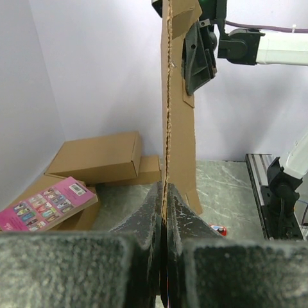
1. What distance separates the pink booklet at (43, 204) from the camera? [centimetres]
Approximately 60.8 centimetres.
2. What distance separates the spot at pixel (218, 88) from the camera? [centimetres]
Approximately 81.4 centimetres.
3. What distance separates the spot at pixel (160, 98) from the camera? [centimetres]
Approximately 86.9 centimetres.
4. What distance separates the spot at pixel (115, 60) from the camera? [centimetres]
Approximately 82.5 centimetres.
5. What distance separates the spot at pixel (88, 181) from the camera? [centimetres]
Approximately 73.6 centimetres.
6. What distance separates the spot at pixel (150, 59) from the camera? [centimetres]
Approximately 80.5 centimetres.
